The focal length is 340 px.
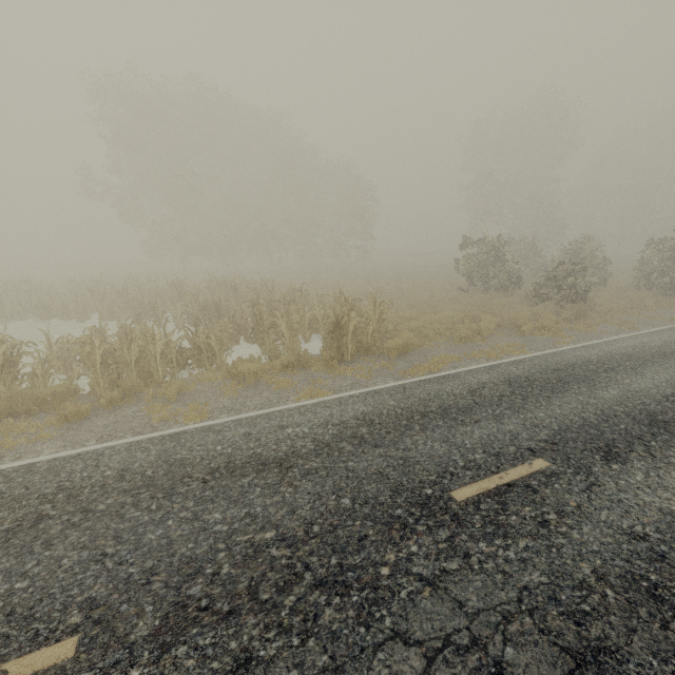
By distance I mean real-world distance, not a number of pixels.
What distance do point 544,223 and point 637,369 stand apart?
34.9 meters

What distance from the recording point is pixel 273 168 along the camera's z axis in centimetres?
3462

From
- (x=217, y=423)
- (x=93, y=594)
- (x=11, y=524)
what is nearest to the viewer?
(x=93, y=594)

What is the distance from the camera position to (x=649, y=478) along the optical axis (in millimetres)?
4723

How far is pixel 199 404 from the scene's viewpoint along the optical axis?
7.67m

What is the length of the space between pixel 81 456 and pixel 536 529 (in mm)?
6770

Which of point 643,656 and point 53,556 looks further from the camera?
point 53,556

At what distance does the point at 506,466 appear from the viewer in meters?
4.99

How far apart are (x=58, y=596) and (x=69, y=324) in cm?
1796

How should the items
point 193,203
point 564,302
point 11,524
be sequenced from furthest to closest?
point 193,203 → point 564,302 → point 11,524

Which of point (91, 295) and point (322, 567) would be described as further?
point (91, 295)

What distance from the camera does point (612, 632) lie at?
2928 millimetres

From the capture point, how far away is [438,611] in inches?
122

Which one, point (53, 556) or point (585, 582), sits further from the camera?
point (53, 556)

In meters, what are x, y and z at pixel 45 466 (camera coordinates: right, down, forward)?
(-4.61, 2.04, 5.34)

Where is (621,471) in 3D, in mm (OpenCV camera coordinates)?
(4086, 1933, 4852)

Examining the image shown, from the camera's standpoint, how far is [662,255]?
18.6 meters

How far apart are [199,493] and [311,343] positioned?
8704 mm

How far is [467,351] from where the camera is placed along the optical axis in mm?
10859
